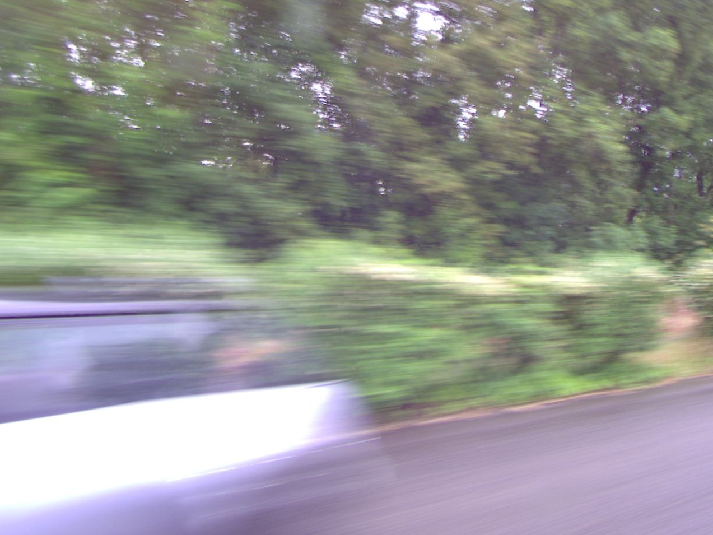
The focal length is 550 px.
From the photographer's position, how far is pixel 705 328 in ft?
31.0

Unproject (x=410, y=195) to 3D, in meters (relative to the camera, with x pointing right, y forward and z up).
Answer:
(1.54, 15.58, 1.97)

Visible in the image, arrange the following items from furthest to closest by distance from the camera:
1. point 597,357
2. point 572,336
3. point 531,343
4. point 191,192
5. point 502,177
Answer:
1. point 502,177
2. point 191,192
3. point 597,357
4. point 572,336
5. point 531,343

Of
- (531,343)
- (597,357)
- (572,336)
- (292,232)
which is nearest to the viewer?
(531,343)

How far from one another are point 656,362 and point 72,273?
321 inches

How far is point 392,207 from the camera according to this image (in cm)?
1622

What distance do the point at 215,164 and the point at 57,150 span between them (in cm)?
374

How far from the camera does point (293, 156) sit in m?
12.8

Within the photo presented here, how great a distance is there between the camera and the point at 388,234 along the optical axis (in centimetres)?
1647

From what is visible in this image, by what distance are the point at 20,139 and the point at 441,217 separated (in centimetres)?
974

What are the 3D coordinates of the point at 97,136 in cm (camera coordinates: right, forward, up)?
(-497, 1048, 242)

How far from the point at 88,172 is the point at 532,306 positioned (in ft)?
27.0

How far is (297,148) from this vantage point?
13229 millimetres

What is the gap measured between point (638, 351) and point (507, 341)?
3.08 m

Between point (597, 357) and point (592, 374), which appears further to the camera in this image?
point (597, 357)

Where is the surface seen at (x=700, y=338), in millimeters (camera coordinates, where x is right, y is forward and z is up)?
(5617, 9124, -1104)

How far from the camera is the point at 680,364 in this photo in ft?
28.4

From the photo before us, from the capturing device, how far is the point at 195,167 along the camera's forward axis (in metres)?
10.5

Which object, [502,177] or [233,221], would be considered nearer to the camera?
[233,221]

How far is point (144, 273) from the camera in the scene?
4264 mm

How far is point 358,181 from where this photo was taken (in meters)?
15.7

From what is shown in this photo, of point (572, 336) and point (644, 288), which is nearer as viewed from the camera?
point (572, 336)

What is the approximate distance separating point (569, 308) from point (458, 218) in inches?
288
